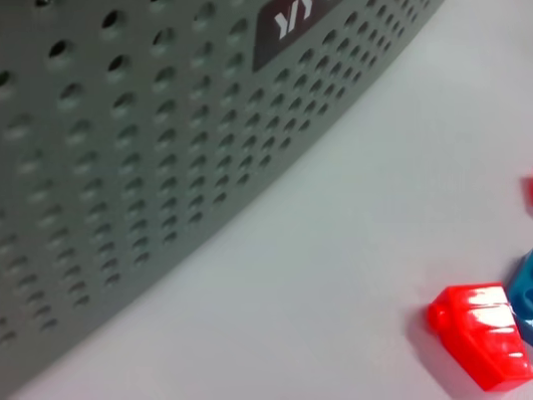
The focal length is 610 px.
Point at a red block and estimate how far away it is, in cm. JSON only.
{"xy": [482, 334], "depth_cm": 19.6}
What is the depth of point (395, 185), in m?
0.242
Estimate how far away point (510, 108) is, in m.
0.267
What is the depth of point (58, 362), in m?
0.199
